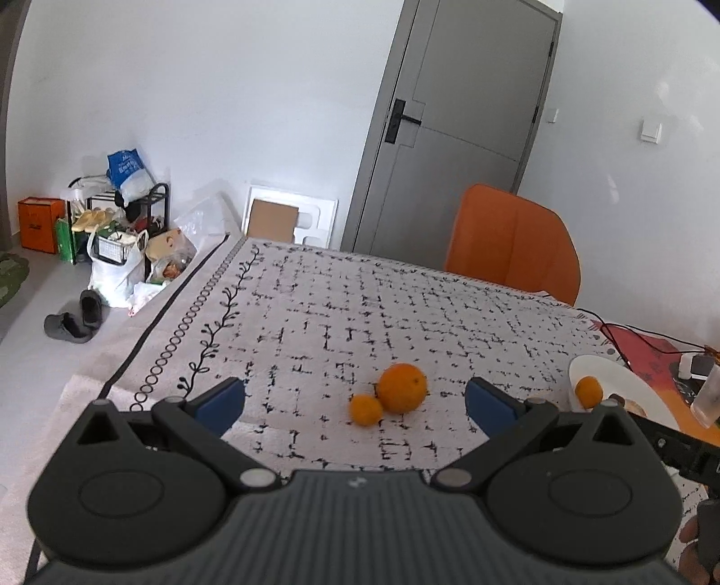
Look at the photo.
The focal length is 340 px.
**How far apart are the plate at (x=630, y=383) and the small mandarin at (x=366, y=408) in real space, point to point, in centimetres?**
roughly 38.0 cm

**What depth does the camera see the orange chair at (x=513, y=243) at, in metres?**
roughly 0.846 m

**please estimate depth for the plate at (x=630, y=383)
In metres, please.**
roughly 0.335 m

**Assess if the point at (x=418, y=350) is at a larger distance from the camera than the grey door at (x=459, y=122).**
nope

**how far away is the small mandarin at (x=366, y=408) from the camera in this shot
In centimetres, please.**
roughly 24.5 cm

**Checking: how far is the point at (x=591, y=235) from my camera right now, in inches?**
roughly 42.8 in

